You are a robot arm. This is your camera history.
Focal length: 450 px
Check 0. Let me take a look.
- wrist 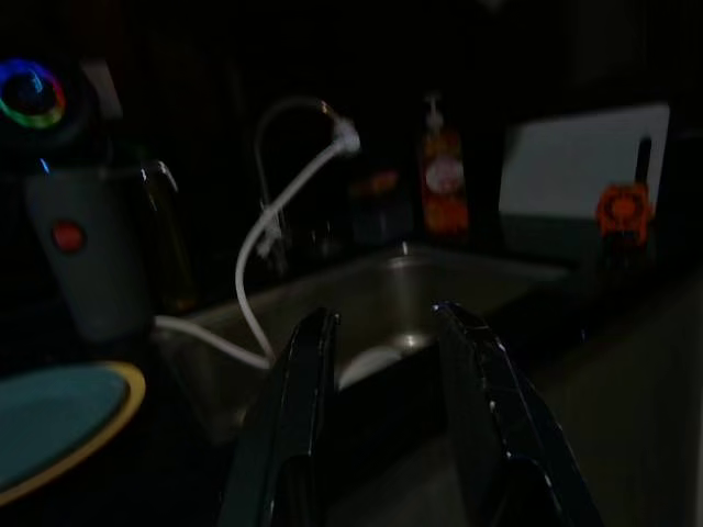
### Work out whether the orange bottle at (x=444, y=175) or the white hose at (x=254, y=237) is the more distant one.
the orange bottle

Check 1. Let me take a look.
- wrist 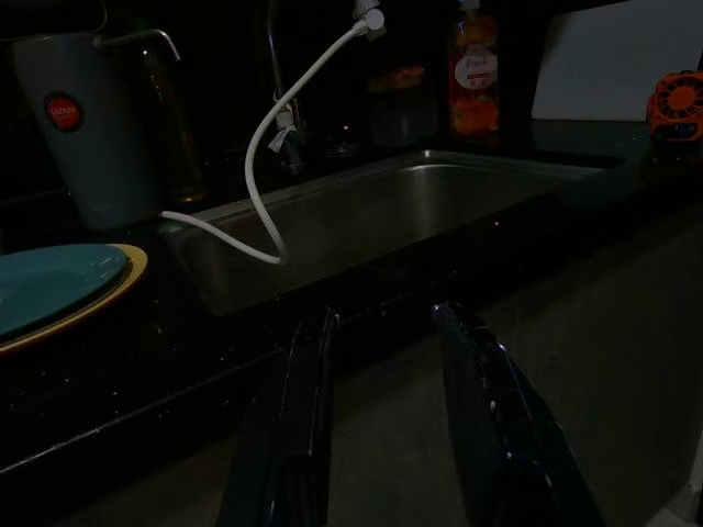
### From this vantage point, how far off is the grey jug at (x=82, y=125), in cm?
54.5 cm

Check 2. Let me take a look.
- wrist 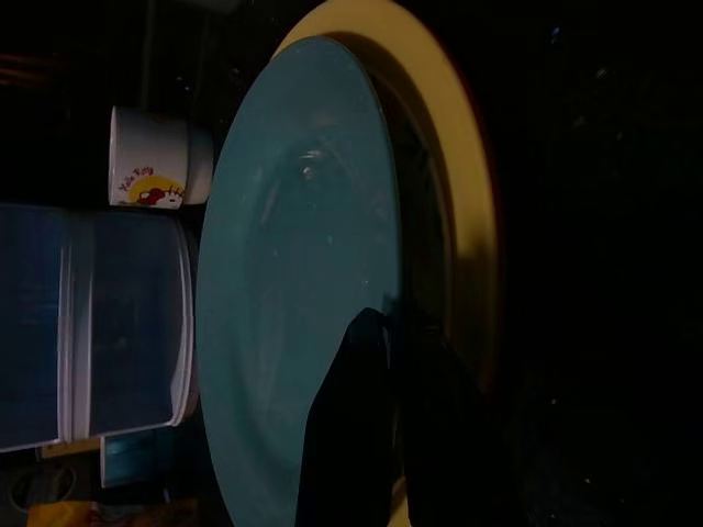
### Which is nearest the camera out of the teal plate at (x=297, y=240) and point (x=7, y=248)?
the teal plate at (x=297, y=240)

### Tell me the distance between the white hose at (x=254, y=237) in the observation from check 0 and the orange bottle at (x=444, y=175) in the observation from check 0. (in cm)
41.2 cm

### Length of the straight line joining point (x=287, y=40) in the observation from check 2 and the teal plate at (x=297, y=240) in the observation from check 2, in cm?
8.5 cm

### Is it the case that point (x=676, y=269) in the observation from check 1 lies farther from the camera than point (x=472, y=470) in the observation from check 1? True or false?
true

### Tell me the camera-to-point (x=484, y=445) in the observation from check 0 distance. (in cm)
7.3 cm

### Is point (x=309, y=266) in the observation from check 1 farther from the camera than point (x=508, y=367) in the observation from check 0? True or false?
true

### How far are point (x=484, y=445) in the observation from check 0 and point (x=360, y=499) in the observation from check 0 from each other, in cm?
34.6 cm

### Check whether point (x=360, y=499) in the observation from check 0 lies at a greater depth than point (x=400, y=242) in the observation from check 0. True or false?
false

